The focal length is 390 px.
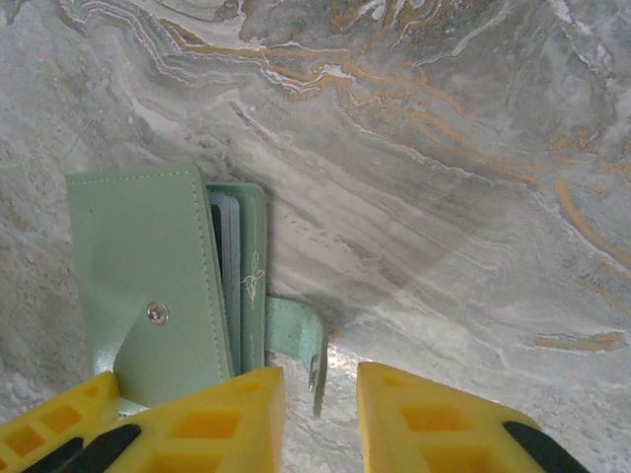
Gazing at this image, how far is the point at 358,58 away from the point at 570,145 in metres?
0.069

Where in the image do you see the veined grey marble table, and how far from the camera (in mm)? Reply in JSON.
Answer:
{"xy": [444, 197], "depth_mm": 123}

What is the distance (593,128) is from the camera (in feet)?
0.357

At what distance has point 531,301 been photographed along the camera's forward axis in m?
0.120

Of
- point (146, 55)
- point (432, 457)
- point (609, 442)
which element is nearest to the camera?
point (432, 457)

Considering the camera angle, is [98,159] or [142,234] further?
[98,159]

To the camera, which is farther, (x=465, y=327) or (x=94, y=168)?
(x=94, y=168)

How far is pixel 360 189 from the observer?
0.130 metres

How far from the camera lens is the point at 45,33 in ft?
0.519

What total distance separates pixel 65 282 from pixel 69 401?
61 millimetres

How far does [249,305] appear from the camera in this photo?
0.467 ft

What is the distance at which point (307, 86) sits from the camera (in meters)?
0.131

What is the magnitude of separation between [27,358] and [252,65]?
17.8 centimetres

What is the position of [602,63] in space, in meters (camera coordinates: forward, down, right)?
(0.106, -0.048, 0.080)

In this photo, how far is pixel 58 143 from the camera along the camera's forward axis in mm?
164

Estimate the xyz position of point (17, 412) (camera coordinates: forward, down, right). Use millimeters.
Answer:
(195, 90, -153)

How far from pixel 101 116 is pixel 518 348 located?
0.178 metres

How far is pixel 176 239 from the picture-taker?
13.1cm
